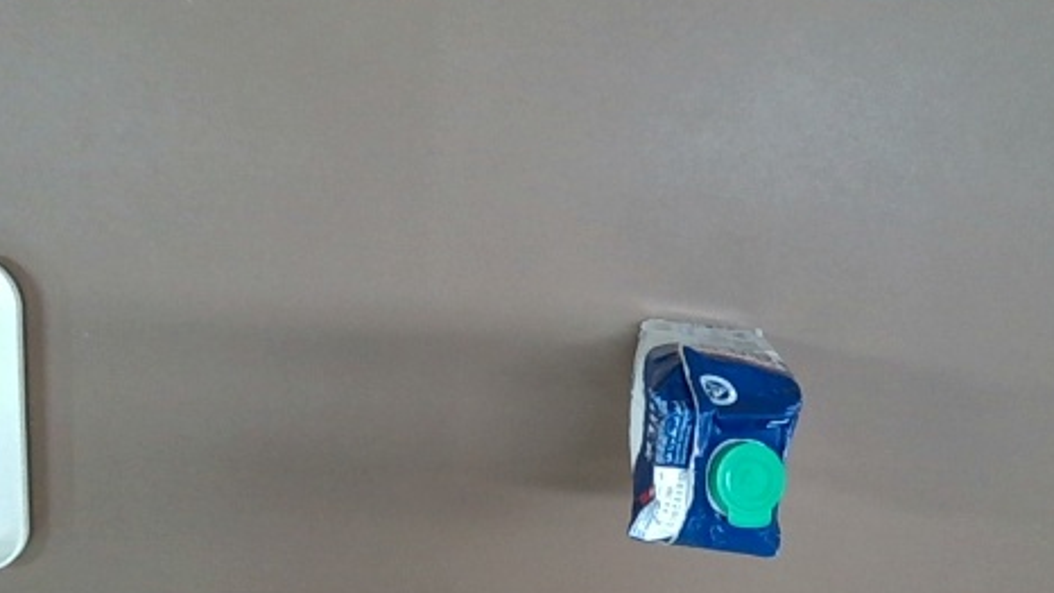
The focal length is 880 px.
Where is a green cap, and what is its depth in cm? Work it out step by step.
Location: (745, 469)
Endpoints: (745, 440), (745, 526)
Apparent span = 526 − 440 = 86 px
Real span ≈ 3.5 cm
Distance from the camera = focal length × real span ÷ apparent span = 880 × 3.5 ÷ 86 = 35.8 cm
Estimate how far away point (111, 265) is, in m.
0.563
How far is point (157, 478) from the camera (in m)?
0.592
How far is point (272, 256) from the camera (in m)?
0.555
